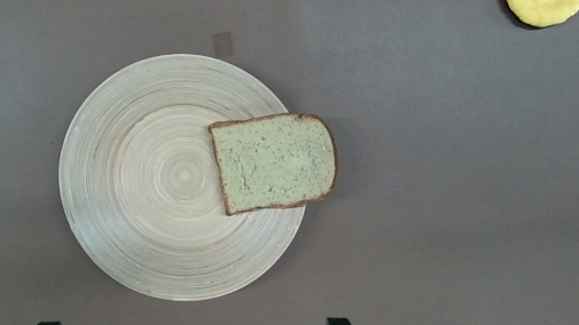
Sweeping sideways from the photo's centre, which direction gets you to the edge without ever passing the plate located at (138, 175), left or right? right
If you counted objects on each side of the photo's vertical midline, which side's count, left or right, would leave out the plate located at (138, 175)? right
